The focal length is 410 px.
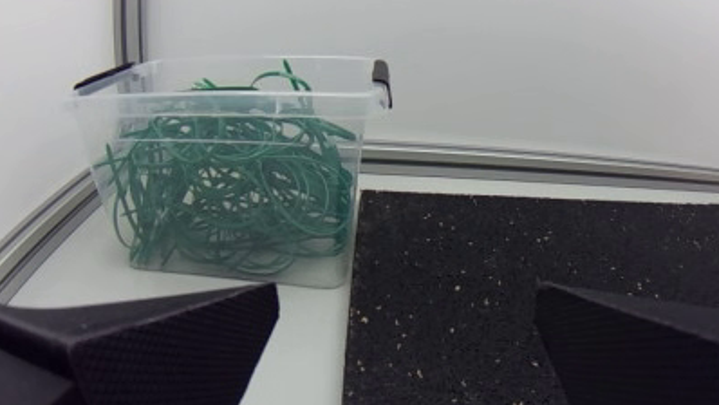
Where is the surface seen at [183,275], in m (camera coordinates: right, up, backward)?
(-0.169, -0.070, -0.363)

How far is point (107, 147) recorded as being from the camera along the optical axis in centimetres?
29.5

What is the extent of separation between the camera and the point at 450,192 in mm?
542

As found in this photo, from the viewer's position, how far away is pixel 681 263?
1.175ft

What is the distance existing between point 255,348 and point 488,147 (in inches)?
22.12

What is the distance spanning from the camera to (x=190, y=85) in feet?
1.40

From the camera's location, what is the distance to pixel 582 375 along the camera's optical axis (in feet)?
0.24

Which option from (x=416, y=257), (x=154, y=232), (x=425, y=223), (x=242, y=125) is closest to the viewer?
(x=242, y=125)

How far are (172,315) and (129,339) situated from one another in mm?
12

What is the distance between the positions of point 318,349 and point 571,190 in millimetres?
460

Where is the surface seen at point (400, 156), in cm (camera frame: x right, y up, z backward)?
(5.7, 6.5, -57.7)

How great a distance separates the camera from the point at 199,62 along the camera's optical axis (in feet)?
1.37

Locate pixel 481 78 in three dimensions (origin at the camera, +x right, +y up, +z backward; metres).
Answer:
(0.175, 0.180, -0.557)

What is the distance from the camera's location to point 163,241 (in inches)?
13.55

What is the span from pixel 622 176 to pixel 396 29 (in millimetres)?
432

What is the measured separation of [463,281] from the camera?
13.80 inches

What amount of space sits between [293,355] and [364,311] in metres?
0.07

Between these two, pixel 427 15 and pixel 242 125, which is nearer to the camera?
pixel 242 125

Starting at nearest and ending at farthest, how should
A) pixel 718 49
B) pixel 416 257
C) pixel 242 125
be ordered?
pixel 242 125
pixel 416 257
pixel 718 49

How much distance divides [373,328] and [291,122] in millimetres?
160

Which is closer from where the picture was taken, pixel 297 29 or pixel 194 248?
pixel 194 248

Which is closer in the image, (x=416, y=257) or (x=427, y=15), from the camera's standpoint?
(x=416, y=257)

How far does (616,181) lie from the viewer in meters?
0.57
